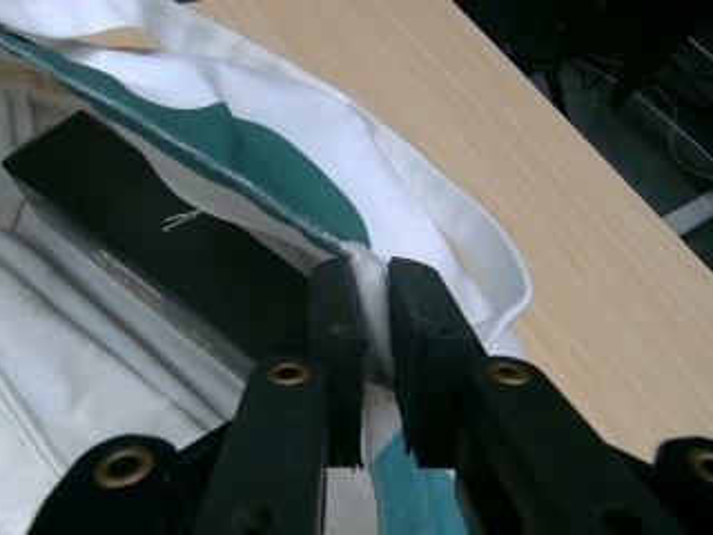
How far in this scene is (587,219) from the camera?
392 mm

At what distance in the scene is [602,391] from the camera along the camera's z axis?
0.32 meters

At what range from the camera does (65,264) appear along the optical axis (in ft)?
0.84

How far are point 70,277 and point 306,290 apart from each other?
132 millimetres

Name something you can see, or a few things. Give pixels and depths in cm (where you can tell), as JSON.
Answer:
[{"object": "box", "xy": [168, 253], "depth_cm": 21.6}, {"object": "green panel", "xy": [270, 157]}]

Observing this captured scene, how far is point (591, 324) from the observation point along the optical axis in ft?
1.12

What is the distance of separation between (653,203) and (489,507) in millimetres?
1653

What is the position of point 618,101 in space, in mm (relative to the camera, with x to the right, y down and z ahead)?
(736, -469, 1403)

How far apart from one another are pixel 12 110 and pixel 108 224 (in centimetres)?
10.4

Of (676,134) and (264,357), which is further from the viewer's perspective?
(676,134)

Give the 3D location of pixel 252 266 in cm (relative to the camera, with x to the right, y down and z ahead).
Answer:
(-4.9, -0.1, 22.4)

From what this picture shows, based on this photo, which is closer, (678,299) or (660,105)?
(678,299)

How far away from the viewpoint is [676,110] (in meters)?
1.74

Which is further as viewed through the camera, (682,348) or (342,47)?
(342,47)

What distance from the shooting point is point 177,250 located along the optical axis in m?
0.22

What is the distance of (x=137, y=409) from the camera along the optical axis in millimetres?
216

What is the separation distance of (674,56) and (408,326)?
7.330 feet

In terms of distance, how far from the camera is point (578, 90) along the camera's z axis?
163.1 cm
